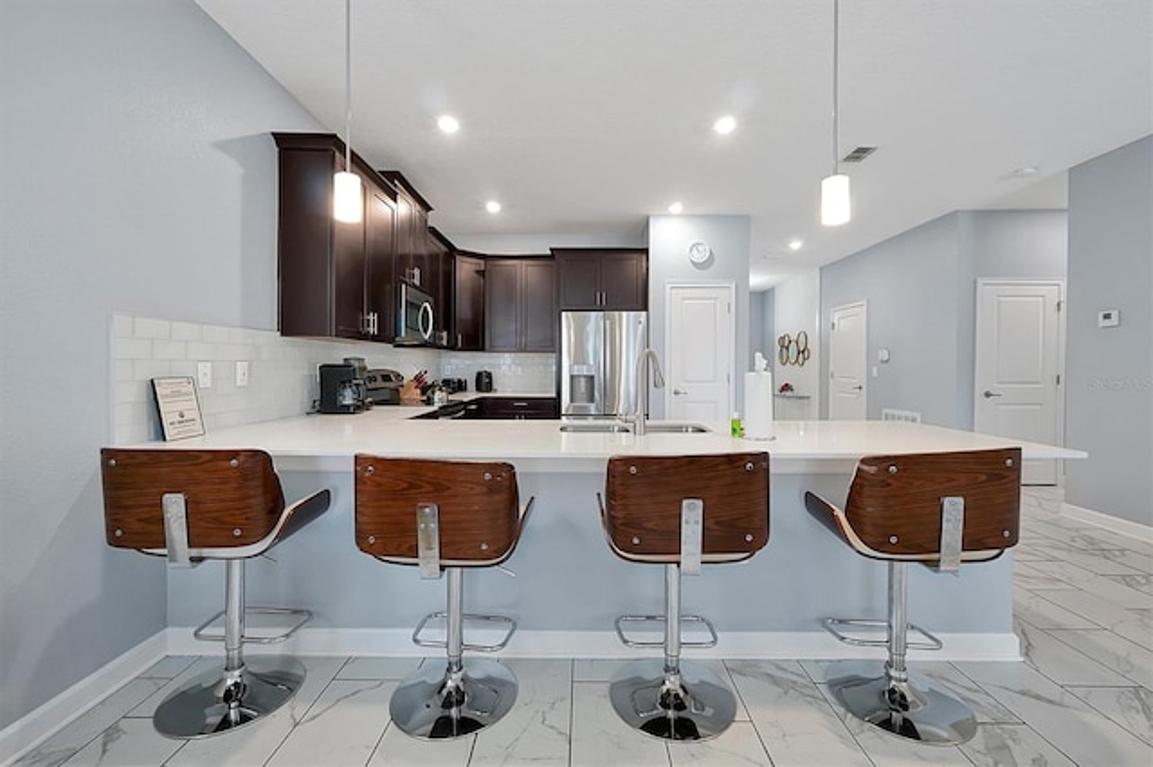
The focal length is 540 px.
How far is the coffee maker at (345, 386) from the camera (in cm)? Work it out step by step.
Edges: (344, 360), (344, 413)
True size ≈ 30.0 cm
Size in the image = 413 - 360 = 53 px
Depth = focal length · true size / size in the image = 540 · 30.0 / 53 = 305.7 cm
